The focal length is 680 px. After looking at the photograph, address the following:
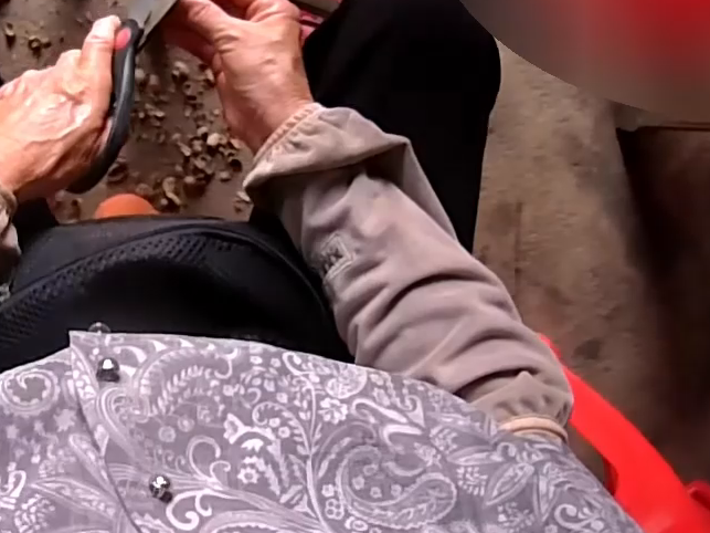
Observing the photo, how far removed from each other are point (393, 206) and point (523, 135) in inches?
25.09

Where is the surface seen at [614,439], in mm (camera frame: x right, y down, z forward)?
(315, 184, 744)

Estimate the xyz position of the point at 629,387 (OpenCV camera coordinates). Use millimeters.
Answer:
(467, 176, 1056)

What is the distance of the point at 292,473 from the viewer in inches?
10.13

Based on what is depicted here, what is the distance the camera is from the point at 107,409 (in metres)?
0.236

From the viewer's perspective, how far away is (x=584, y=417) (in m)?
0.790

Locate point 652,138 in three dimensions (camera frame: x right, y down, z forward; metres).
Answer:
(0.484, -0.207, 0.999)

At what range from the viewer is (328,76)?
1.464 ft

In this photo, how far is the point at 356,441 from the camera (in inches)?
10.53

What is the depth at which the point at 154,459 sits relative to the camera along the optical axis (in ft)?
0.784

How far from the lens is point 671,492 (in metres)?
0.669

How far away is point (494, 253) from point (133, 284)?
689 millimetres

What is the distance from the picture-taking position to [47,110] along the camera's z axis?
375 mm

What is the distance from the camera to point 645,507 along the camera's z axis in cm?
63.6
